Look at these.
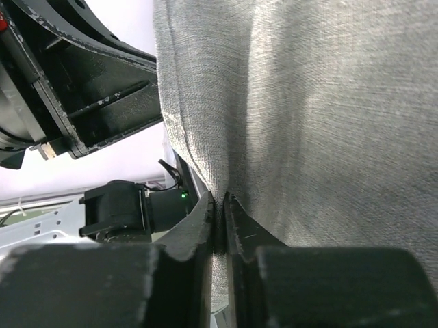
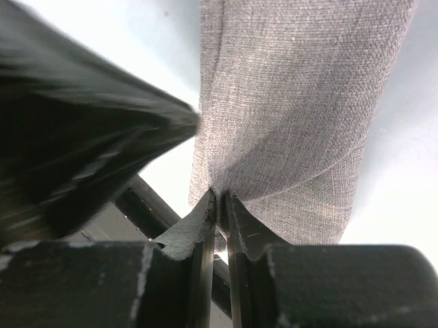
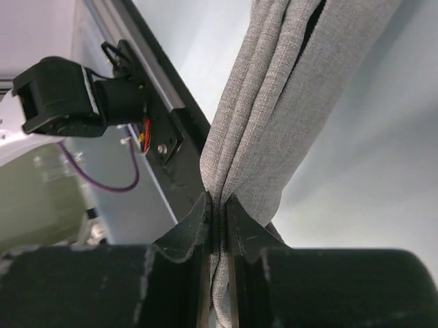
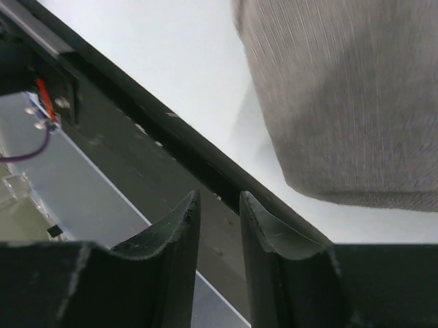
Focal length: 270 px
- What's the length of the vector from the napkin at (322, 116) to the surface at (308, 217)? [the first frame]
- 5.0 cm or so.
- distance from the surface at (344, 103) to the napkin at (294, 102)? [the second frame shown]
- Best guess: 2.2 cm.
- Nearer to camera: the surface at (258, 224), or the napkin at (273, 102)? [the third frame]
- The surface at (258, 224) is closest.
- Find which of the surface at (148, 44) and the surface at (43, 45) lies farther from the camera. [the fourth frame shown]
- That would be the surface at (43, 45).
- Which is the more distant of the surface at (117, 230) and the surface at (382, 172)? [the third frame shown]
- That's the surface at (117, 230).
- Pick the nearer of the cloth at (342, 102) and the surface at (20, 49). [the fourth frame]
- The cloth at (342, 102) sits closer.
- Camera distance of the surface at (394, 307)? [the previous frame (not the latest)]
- I'd say 3.0 cm.
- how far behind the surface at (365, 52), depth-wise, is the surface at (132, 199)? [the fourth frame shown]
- 21.9 cm.
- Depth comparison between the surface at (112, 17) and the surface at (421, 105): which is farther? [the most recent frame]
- The surface at (112, 17) is deeper.
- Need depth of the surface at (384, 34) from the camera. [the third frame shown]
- Roughly 16.7 cm.
